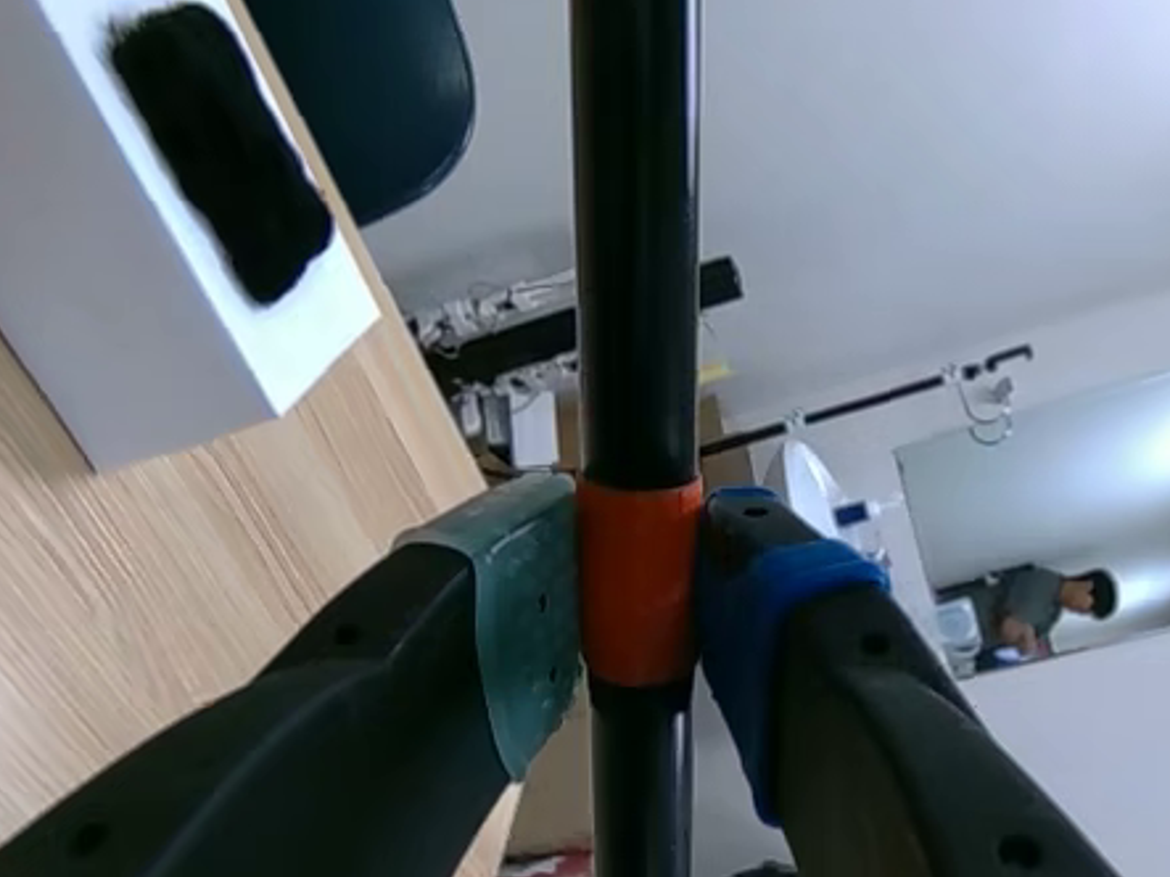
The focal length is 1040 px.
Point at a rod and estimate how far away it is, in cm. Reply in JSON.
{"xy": [635, 178], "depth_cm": 9.2}
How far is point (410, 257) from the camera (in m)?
1.804
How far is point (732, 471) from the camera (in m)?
2.602
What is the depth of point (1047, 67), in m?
1.792
